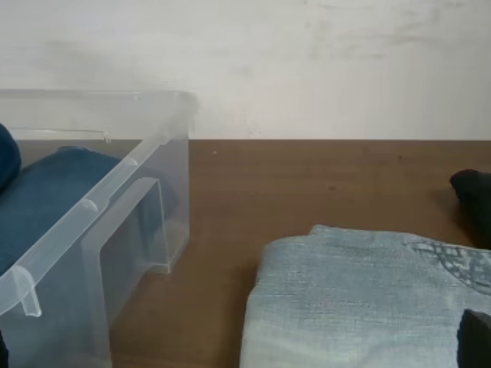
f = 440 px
Operator: To line up with the gripper, should the grey jeans seen at (x=363, y=294) travel right or left across the picture?
(a) left
(b) right
Robot: (a)
Operator: If the gripper travels 20 cm the way it's pointing, do its fingertips pass the point level with the grey jeans seen at (x=363, y=294)?
(a) Yes
(b) No
Robot: (a)
